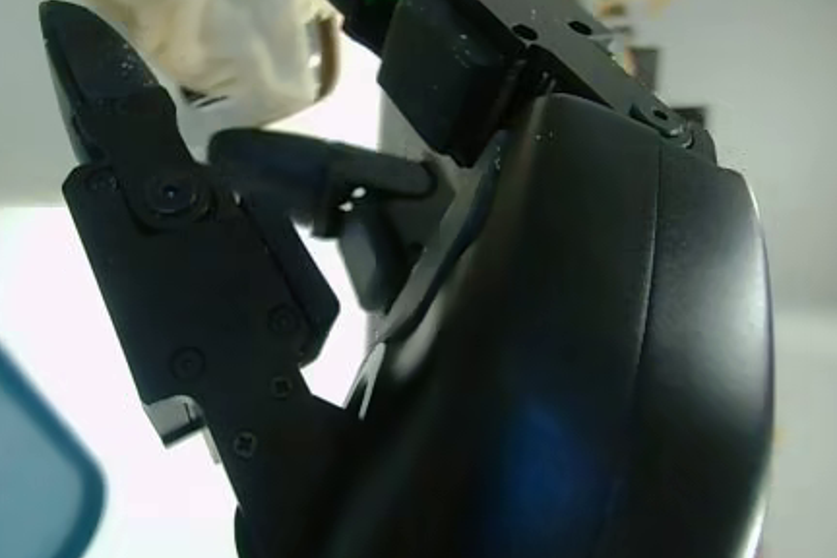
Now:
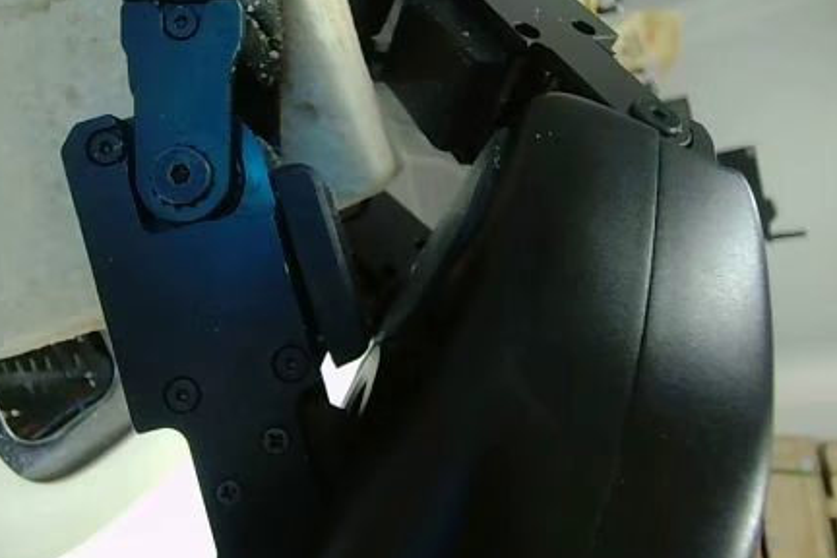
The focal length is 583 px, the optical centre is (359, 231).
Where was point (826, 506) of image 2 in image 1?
hidden
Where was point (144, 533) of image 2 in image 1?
hidden
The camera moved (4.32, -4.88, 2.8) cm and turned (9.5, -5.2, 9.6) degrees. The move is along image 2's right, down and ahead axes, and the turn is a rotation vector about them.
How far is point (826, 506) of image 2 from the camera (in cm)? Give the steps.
Match in image 1: hidden, so can't triangulate
Depth by eye ~ 241.8 cm
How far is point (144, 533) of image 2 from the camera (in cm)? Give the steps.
Match in image 1: hidden, so can't triangulate
Depth by eye ~ 33.7 cm
